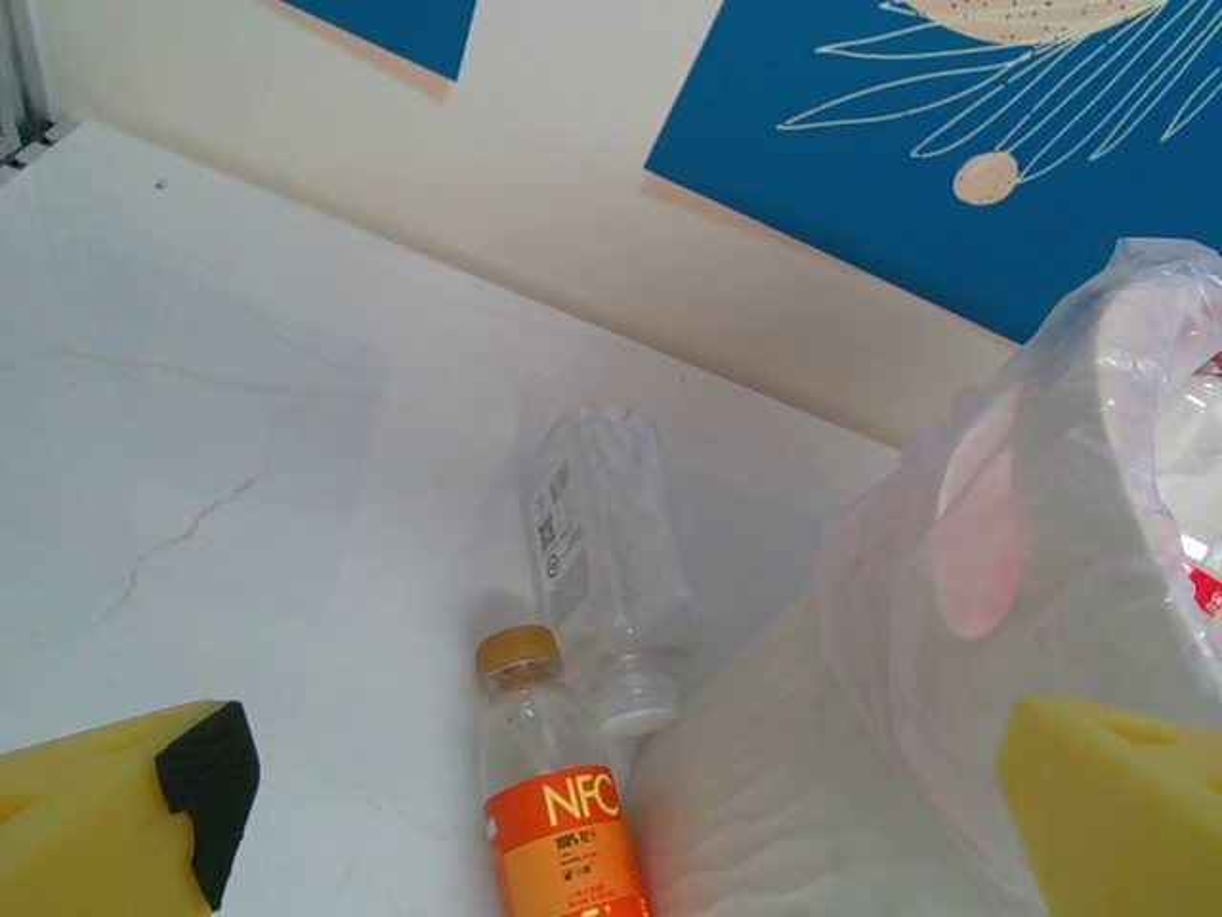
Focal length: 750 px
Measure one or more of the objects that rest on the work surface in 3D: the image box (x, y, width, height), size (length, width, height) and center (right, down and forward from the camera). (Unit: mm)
- clear plastic bottle: [527, 407, 172, 330], [159, 51, 82], [-4, 62, 392] mm

